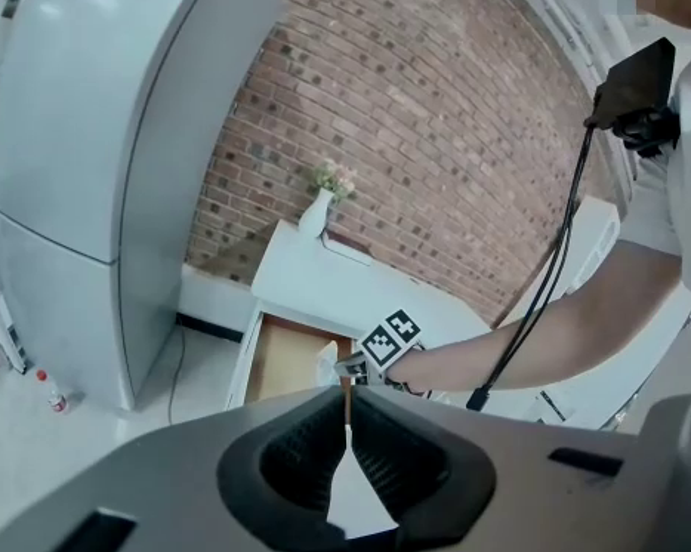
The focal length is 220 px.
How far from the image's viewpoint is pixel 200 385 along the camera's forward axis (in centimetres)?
90.8

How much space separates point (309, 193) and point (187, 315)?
96.9 cm

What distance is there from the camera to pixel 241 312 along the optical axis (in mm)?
1187

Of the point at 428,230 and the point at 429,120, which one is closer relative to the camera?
the point at 429,120

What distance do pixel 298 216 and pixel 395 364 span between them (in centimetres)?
85.2

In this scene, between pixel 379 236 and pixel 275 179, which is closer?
pixel 275 179

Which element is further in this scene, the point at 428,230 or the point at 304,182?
the point at 428,230

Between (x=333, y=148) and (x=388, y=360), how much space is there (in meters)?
0.901

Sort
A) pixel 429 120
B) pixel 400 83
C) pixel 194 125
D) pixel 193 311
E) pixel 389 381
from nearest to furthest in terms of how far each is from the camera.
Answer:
pixel 389 381 → pixel 194 125 → pixel 400 83 → pixel 429 120 → pixel 193 311

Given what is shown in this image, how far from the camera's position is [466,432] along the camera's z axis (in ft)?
0.198

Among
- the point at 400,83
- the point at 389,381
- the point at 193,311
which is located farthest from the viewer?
the point at 193,311

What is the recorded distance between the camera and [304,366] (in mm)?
666

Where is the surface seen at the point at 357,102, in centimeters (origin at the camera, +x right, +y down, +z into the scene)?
(4.7, -74.5, 81.9)

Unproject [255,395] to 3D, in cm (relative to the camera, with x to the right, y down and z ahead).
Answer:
(-24.6, 32.6, 54.2)

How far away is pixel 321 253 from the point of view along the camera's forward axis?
2.828 feet

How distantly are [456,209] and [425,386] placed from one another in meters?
1.113

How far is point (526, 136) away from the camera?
99.0 centimetres

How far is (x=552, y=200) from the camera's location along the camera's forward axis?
1245mm

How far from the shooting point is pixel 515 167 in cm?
108.2

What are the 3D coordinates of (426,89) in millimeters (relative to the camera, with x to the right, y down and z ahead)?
(372, -868, 822)

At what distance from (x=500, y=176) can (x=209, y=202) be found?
1562mm

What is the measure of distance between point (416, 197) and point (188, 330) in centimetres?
145.9

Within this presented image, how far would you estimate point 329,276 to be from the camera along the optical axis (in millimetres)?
724
